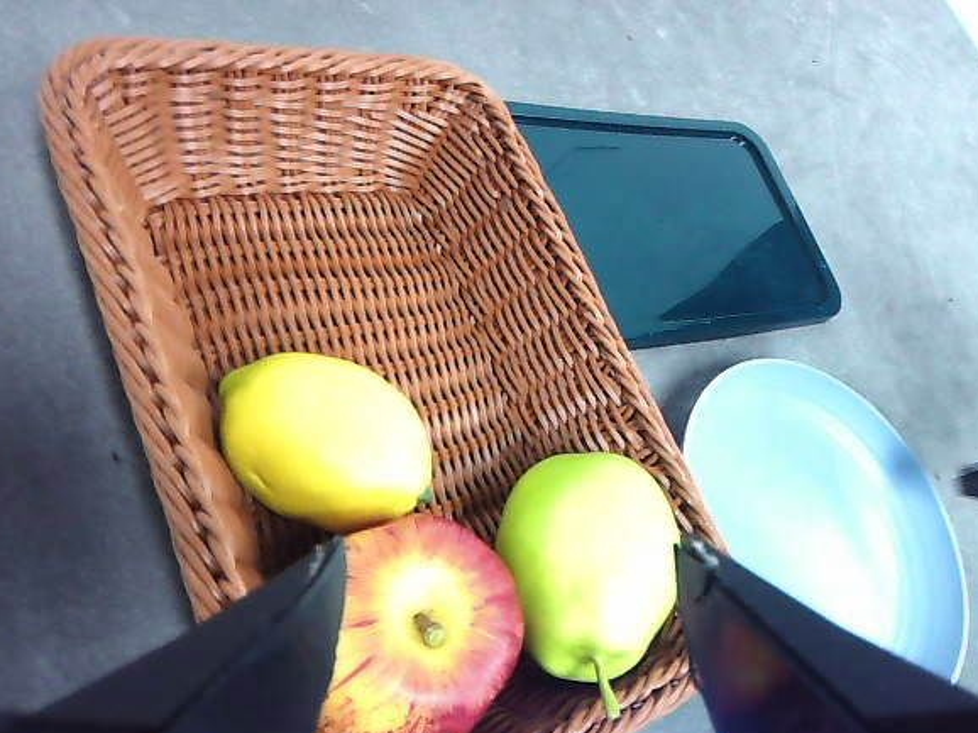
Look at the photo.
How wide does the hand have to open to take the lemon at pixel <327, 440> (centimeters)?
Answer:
Just about 7.0 centimeters.
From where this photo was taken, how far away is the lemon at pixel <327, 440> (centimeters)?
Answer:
About 25.2 centimeters.
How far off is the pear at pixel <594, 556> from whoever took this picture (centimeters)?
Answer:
25.7 centimeters or so.
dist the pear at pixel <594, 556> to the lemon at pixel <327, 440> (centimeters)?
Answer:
Estimated: 9.6 centimeters.
